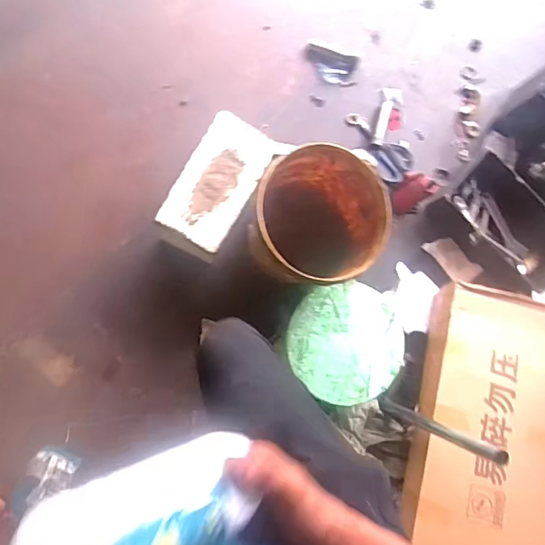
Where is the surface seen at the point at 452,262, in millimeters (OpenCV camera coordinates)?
(544, -29, 1379)

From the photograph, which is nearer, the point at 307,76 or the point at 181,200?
the point at 181,200

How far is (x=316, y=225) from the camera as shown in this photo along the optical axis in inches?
48.15

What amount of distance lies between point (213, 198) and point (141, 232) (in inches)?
11.04

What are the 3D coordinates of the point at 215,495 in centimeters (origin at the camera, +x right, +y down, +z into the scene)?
(-3.8, 14.7, 30.0)

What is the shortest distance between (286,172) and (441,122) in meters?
0.606

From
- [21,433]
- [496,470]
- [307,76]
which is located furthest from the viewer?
[307,76]

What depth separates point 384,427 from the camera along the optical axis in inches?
48.42

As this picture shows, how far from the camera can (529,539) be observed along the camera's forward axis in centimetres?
100.5

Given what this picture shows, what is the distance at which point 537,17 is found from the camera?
4.874 feet

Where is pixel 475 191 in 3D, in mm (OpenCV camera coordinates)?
(592, -236, 1329)

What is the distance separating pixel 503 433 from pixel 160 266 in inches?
37.62

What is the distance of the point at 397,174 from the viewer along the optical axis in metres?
1.339

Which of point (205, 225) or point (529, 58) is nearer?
point (205, 225)

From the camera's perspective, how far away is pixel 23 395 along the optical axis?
1177 millimetres

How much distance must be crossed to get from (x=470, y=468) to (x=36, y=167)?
133.4 cm

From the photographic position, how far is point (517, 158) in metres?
1.404

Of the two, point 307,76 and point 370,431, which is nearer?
point 370,431

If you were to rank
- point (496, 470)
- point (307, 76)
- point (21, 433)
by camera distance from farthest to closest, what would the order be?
1. point (307, 76)
2. point (21, 433)
3. point (496, 470)

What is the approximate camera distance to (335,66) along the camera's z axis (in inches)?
55.06

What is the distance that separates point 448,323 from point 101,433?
94.6cm

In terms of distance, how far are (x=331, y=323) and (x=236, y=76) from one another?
0.763 meters

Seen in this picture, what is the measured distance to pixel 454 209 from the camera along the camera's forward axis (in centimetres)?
134.9
